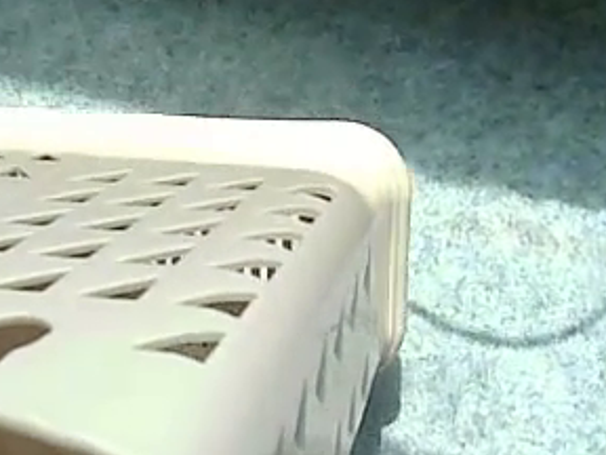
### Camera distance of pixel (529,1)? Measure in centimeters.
35.4 cm

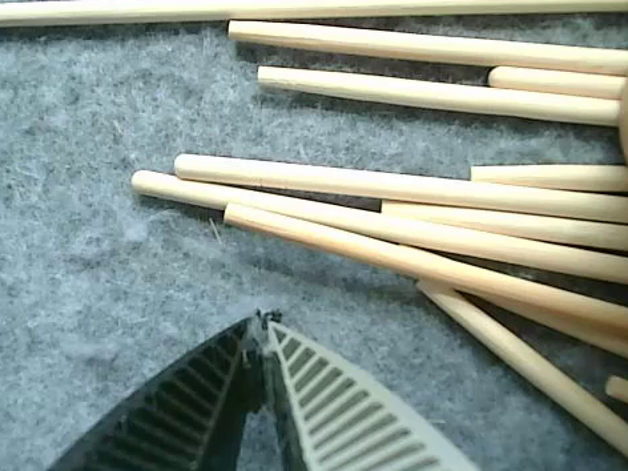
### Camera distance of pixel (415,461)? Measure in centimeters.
8.8 cm

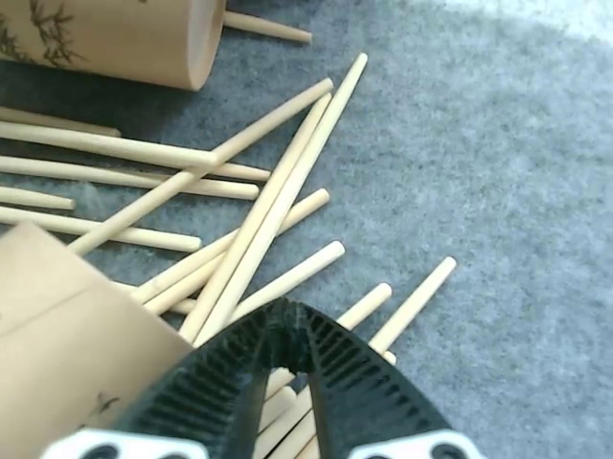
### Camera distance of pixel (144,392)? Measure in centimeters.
8.8 cm

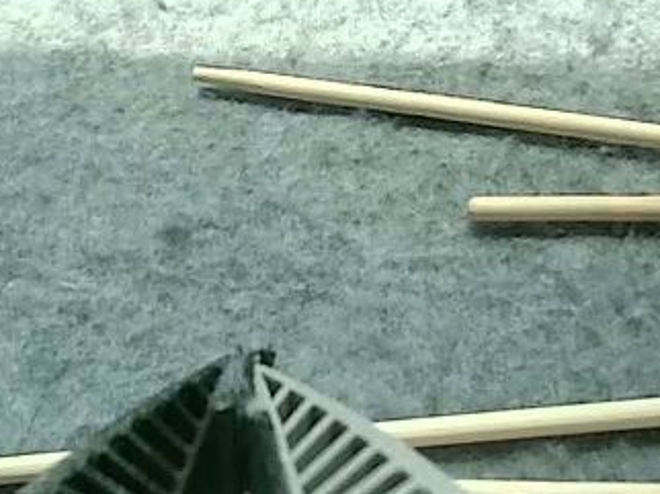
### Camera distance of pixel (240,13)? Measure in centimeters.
25.9 cm

